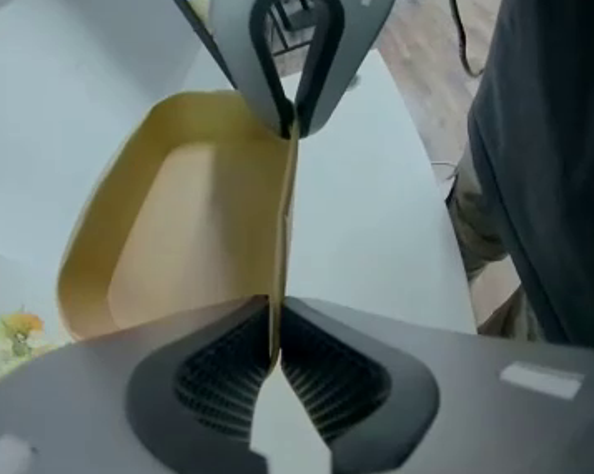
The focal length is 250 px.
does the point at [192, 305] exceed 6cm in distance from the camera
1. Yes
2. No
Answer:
1
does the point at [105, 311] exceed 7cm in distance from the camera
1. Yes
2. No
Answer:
1
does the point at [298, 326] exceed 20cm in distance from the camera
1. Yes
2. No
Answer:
2
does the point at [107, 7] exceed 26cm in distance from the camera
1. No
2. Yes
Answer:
2
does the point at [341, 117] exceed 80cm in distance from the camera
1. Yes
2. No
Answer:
2
